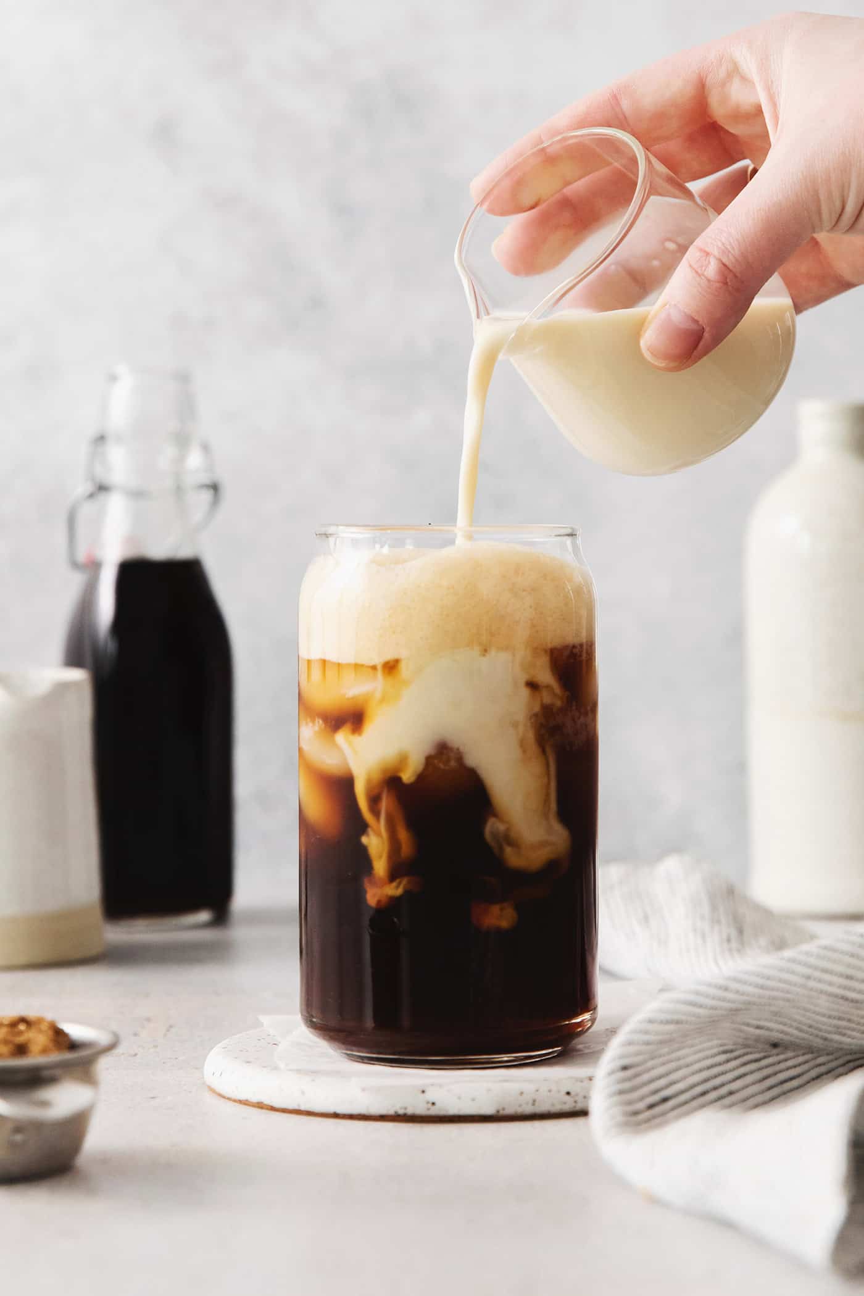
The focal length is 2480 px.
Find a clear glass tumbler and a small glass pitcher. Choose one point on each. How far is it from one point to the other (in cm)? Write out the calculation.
Clear glass tumbler: pixel (447, 795), depth ≈ 59.7 cm
Small glass pitcher: pixel (601, 297), depth ≈ 62.1 cm
Offset in the image plane ≈ 12.9 cm
Depth offset = 62.1 − 59.7 = 2.4 cm
Straight-line distance = √(offset in the image plane² + depth offset²) = √(12.9² + 2.4²) = 13.1 cm
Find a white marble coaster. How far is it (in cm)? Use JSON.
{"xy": [410, 1087], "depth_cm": 59.4}
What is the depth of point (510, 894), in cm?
60.1
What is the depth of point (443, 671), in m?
0.596
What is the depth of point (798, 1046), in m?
0.597
